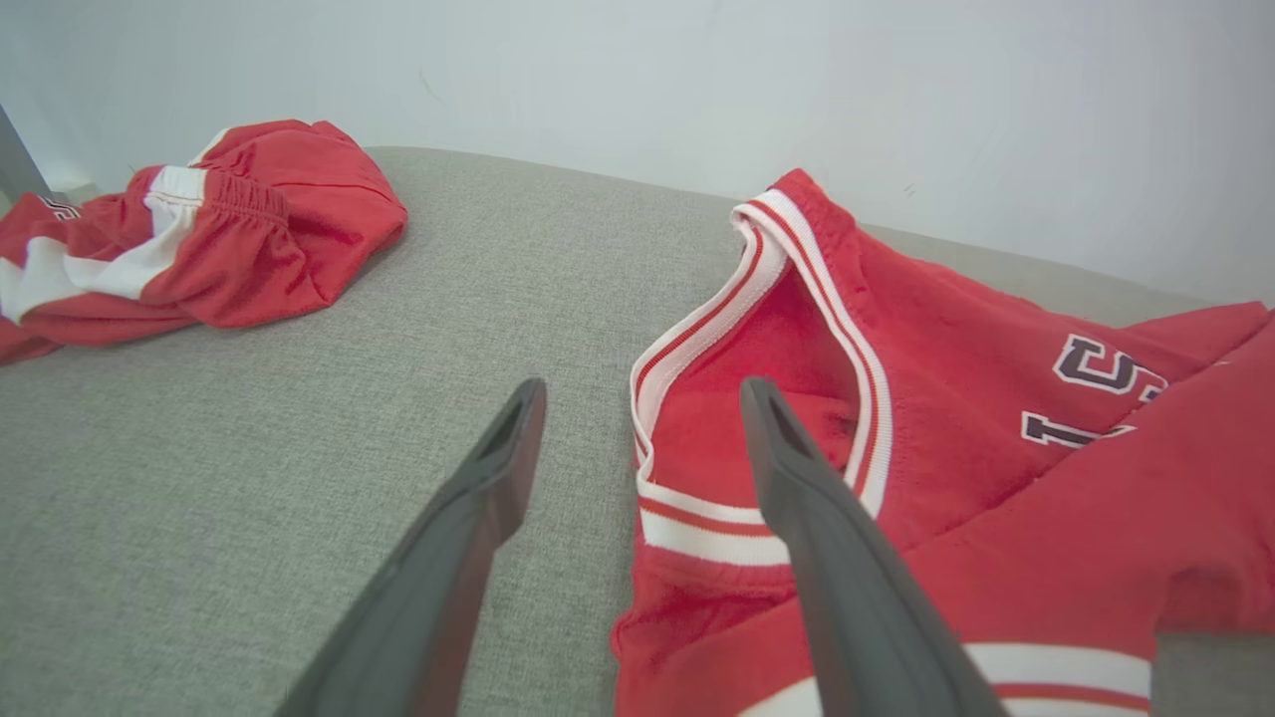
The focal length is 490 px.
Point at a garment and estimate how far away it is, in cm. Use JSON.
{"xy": [232, 240], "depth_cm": 19.7}
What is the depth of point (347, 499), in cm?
16.8
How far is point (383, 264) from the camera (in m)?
0.267
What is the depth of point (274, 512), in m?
0.162
